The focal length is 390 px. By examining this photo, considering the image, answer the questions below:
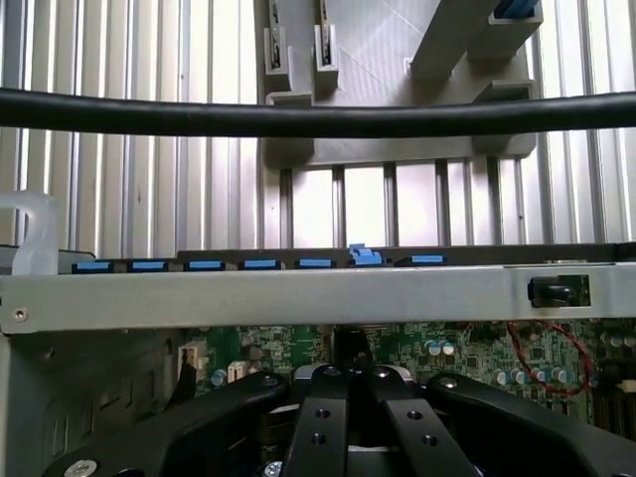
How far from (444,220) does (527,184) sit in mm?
71

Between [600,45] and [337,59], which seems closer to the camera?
[337,59]

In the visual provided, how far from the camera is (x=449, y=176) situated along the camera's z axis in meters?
0.298

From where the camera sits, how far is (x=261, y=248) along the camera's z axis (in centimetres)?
28.3

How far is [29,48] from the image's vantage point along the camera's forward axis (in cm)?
30.0

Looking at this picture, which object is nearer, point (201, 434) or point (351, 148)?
point (201, 434)

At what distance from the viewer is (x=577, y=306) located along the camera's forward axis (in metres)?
0.121

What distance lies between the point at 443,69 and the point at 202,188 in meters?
0.199

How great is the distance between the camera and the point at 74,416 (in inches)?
6.03

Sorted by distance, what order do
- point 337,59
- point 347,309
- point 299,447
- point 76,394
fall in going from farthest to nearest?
point 337,59
point 76,394
point 347,309
point 299,447

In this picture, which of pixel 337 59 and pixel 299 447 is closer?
pixel 299 447

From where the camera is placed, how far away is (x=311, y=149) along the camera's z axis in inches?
11.19

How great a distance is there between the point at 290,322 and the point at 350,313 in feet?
0.060

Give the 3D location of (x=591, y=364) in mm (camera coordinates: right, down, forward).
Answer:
(189, 83, 266)

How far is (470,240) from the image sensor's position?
0.964 feet

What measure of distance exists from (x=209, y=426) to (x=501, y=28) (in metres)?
0.297

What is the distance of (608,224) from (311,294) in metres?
0.289

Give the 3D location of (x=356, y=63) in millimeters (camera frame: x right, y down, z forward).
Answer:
(30, -137, 297)

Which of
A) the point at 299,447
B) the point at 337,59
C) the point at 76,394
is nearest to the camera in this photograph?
the point at 299,447

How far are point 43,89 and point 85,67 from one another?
37 mm

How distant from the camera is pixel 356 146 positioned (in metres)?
0.294

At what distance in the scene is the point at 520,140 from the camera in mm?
295

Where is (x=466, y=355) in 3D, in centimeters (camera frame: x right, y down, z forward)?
(10.2, 7.7, 26.6)
